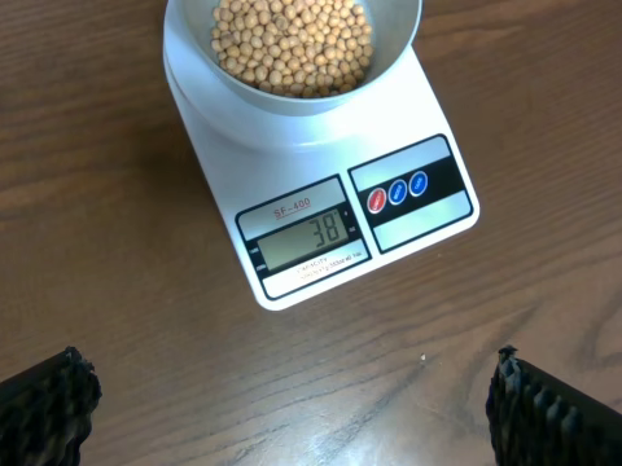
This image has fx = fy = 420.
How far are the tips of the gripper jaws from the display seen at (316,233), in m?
0.160
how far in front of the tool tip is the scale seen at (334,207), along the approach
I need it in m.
0.163
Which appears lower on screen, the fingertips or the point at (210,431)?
the point at (210,431)
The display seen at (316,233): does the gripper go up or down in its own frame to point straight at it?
down
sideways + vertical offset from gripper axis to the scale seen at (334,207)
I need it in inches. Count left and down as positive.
(-0.9, 1.0)
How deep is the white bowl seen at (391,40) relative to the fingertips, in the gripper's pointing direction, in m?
0.176
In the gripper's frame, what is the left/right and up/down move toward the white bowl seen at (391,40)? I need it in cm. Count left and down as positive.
(-5.1, -6.6)
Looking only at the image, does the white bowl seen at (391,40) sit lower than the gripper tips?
no
